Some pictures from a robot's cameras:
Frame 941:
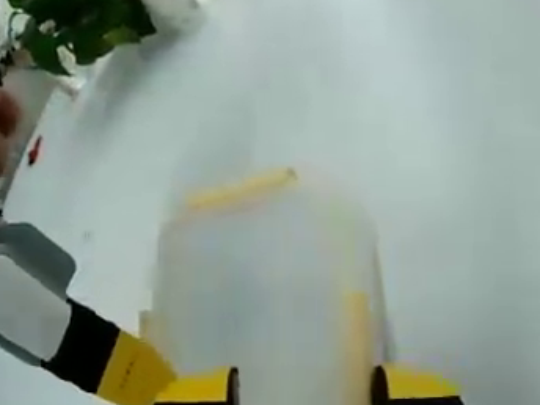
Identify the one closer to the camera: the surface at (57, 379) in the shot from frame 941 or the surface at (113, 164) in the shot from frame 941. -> surface at (57, 379) in the shot from frame 941
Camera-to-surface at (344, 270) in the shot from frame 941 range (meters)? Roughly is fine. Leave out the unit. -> 0.19
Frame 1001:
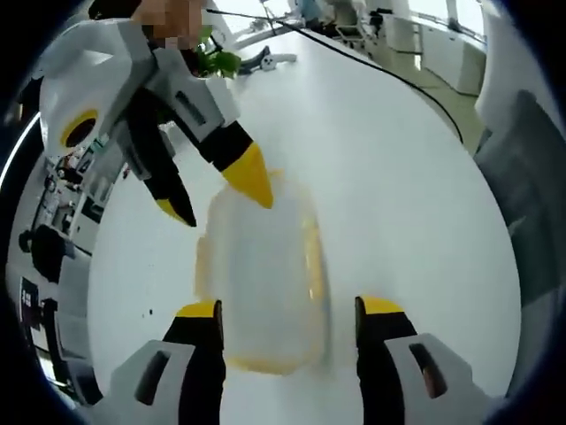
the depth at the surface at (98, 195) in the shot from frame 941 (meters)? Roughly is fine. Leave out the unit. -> 0.38
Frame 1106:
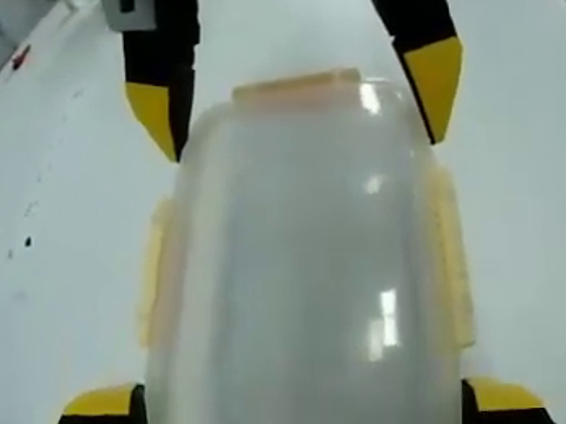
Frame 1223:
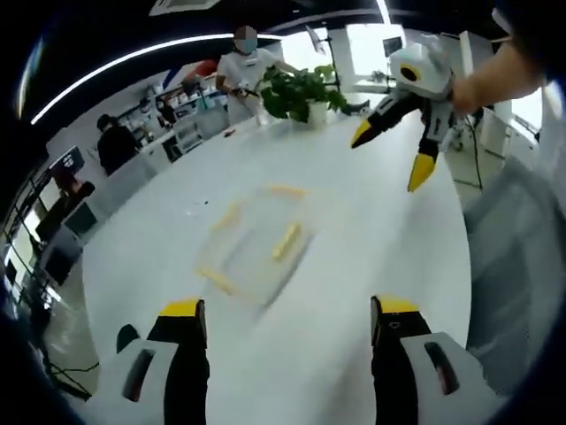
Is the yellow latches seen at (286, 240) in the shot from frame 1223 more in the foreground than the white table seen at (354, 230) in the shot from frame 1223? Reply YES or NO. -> YES.
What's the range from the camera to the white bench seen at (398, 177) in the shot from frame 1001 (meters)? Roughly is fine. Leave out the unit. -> 0.21
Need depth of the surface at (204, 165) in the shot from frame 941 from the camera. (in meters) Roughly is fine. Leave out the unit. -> 0.30
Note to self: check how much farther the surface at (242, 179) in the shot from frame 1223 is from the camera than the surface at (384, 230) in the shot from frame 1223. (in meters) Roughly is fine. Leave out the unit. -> 0.23
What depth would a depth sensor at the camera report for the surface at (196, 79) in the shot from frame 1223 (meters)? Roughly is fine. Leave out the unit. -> 2.90
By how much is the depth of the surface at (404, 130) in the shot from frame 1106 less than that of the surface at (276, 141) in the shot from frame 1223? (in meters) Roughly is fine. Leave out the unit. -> 0.51
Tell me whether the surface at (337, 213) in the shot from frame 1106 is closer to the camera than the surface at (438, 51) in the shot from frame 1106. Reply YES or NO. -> NO.
